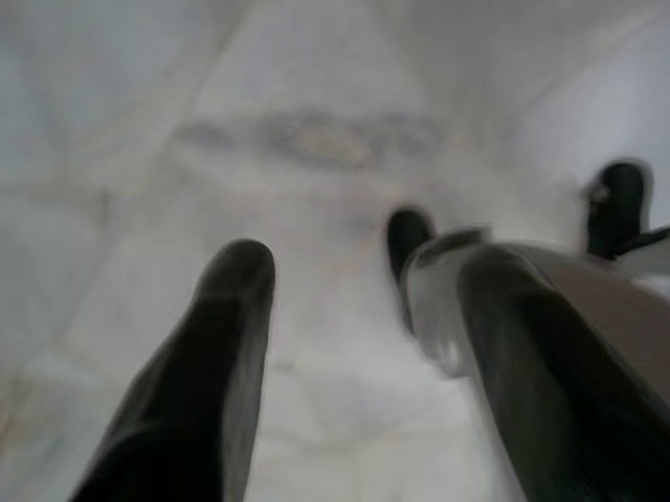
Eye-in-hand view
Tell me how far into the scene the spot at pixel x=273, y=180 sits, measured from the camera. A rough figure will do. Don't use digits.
fifty-eight centimetres

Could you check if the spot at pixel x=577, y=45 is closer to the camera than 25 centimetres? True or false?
false

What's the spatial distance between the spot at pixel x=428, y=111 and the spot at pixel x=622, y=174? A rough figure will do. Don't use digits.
twenty-four centimetres

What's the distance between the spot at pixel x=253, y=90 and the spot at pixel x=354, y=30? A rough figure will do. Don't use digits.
fifteen centimetres

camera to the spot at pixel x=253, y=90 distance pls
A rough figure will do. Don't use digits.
fifty-six centimetres

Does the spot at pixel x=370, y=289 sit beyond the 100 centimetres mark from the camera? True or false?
false

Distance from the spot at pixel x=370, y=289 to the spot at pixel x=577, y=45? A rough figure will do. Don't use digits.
forty-one centimetres

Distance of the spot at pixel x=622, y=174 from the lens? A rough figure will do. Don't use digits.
fifty centimetres

